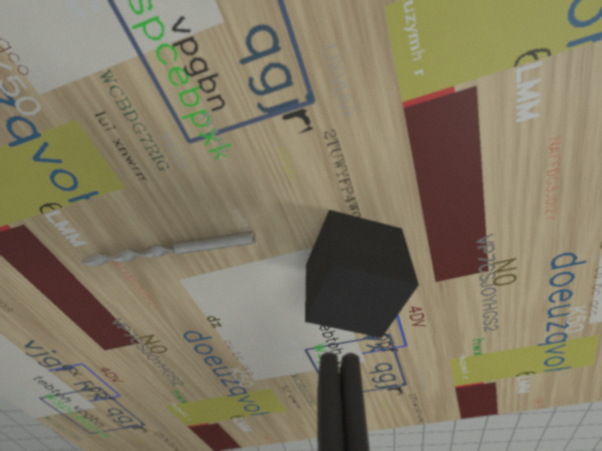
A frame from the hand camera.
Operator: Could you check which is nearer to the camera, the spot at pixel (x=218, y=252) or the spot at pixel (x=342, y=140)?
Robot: spot at pixel (x=342, y=140)
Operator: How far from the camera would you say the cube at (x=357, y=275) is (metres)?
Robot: 0.117
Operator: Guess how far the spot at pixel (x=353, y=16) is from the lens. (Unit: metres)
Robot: 0.099
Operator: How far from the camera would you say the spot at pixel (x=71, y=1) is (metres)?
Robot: 0.098
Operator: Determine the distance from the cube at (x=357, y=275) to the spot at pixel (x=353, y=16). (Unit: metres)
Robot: 0.071
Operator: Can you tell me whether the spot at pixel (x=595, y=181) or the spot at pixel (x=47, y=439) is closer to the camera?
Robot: spot at pixel (x=595, y=181)
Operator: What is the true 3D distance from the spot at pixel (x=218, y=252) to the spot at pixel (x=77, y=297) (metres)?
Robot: 0.071
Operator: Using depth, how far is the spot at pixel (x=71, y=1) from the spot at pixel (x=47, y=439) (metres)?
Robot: 0.276
